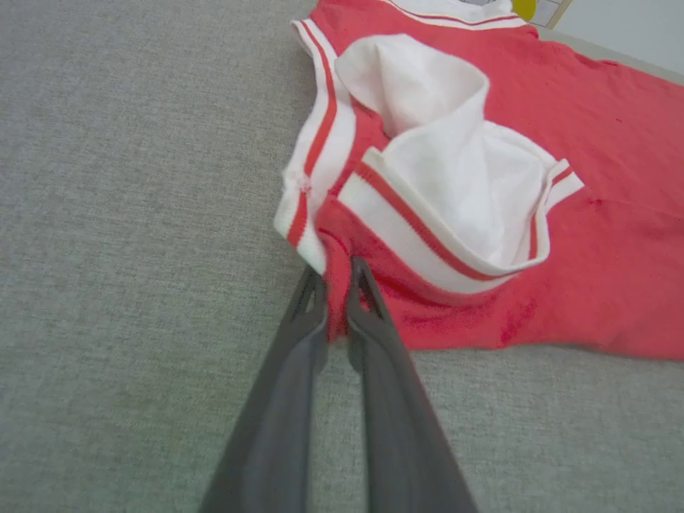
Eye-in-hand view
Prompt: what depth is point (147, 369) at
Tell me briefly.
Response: I'd say 11.3 cm.

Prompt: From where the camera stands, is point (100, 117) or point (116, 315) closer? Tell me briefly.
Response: Point (116, 315) is closer to the camera.

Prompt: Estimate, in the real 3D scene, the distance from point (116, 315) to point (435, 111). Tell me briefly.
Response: Somewhere around 13.5 cm.

